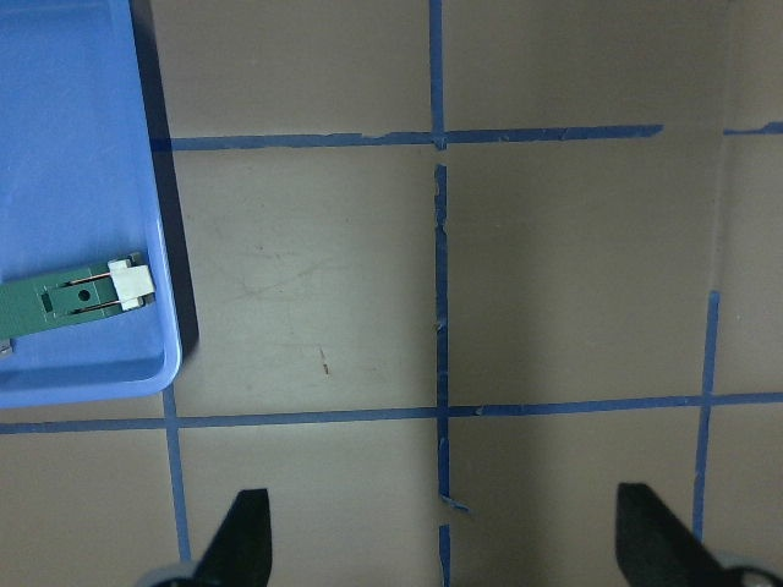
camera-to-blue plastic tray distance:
459 mm
